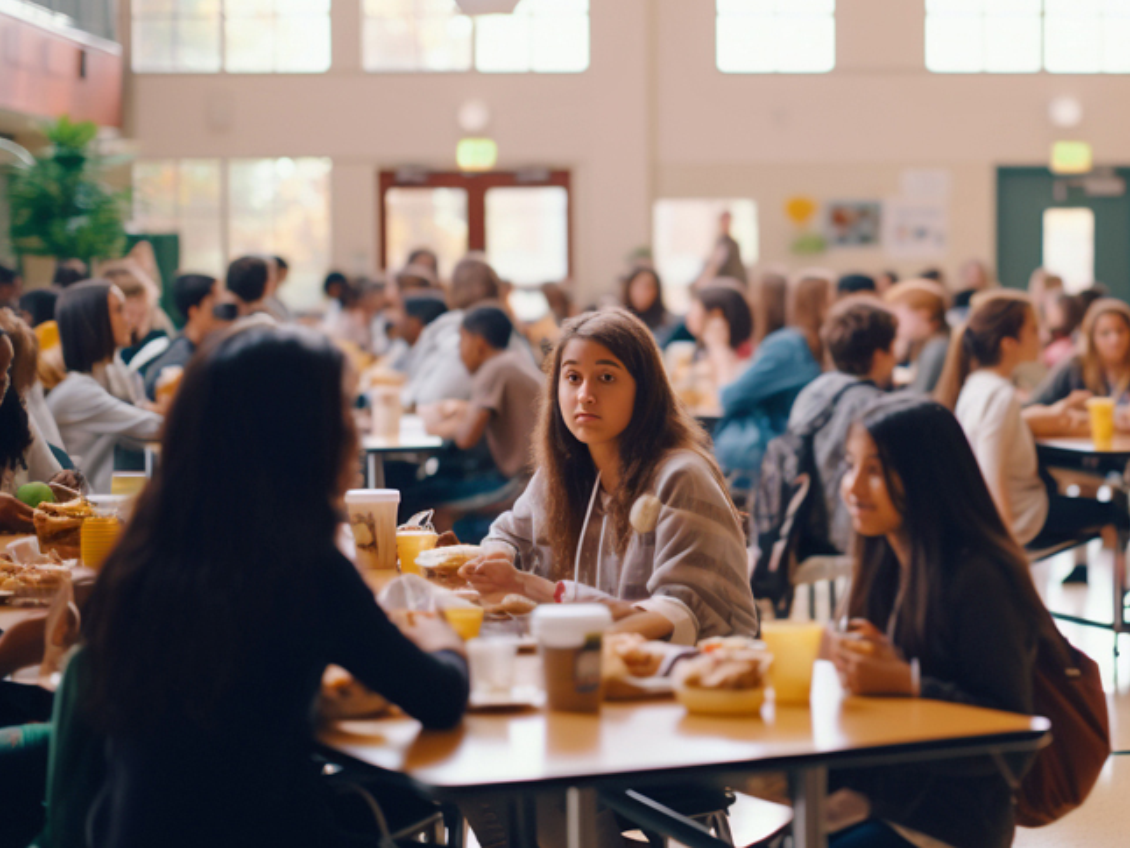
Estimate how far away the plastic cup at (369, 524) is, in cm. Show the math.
Edges: (372, 488), (372, 570)
Real span ≈ 17.1 cm
Span in the image = 570 - 488 = 82 px
Focal length ≈ 1540 px
Depth = focal length * real span / span in the image = 1540 * 17.1 / 82 = 321.1 cm
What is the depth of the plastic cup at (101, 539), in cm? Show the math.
Edges: (98, 515), (98, 569)
Real span ≈ 11.2 cm
Span in the image = 569 - 515 = 54 px
Depth = focal length * real span / span in the image = 1540 * 11.2 / 54 = 319.4 cm
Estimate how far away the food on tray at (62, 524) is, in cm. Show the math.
Edges: (74, 498), (74, 559)
Real span ≈ 13.4 cm
Span in the image = 559 - 498 = 61 px
Depth = focal length * real span / span in the image = 1540 * 13.4 / 61 = 338.3 cm
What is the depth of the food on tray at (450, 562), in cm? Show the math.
Edges: (415, 562), (480, 552)
Real span ≈ 13.1 cm
Span in the image = sqrt((480 - 415)^2 + (562 - 552)^2) = 66 px
Depth = focal length * real span / span in the image = 1540 * 13.1 / 66 = 305.7 cm
